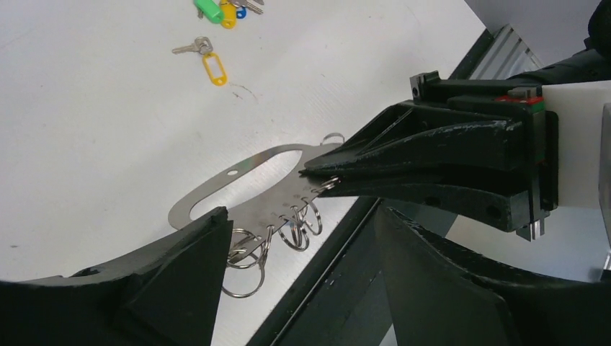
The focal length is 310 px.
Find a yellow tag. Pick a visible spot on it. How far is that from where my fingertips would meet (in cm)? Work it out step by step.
Where the fingertips would meet: pixel (306, 214), depth ≈ 14.9 cm
Yellow tag: pixel (219, 79), depth ≈ 43.6 cm
Ahead = object depth − fingertip depth = 43.6 − 14.9 = 28.7 cm
Right of the fingertips ≈ -12.4 cm
Down from the fingertips ≈ -15.3 cm
Total distance = √(ahead² + right² + down²) = √(28.7² + (-12.4)² + (-15.3)²) = 34.8 cm
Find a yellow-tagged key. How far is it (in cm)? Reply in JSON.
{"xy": [228, 21], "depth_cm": 44.8}
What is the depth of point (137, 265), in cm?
7.6
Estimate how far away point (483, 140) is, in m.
0.143
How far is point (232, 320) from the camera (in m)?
0.399
